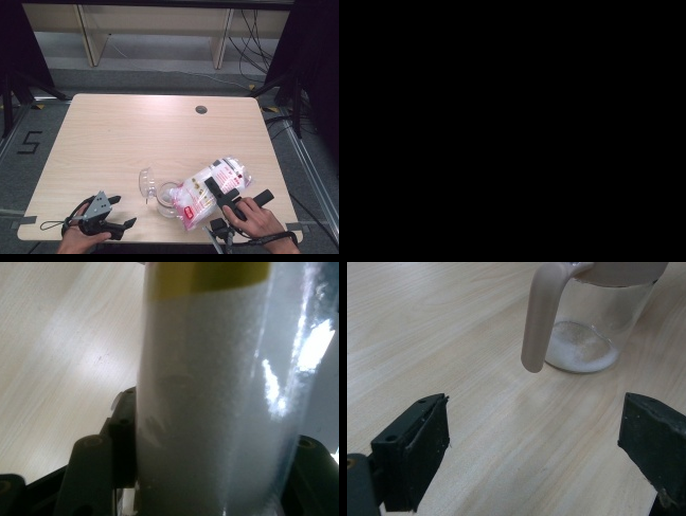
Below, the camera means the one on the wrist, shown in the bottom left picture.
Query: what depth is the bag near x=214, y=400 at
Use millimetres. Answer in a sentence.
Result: The depth of the bag near x=214, y=400 is 57 mm.
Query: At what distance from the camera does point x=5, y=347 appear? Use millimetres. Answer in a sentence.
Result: The z-distance from the camera to point x=5, y=347 is 172 mm.
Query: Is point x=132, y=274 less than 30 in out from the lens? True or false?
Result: true
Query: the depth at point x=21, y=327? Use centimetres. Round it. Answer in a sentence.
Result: From the viewpoint of this photo, point x=21, y=327 is 18 cm away.
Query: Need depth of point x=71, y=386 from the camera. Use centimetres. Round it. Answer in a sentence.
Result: Point x=71, y=386 sits 28 cm from the camera.
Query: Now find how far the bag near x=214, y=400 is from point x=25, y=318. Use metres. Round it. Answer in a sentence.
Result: The straight-line distance between point x=25, y=318 and the bag near x=214, y=400 is 0.18 m.
